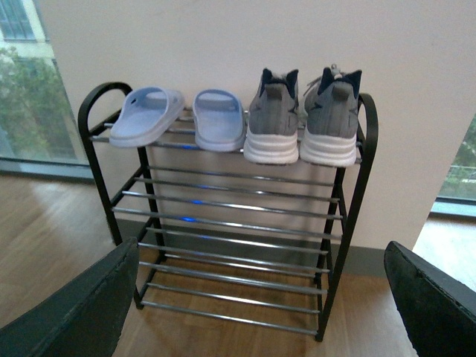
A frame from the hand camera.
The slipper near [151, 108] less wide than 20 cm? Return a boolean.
true
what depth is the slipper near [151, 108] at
It's about 553 mm away.
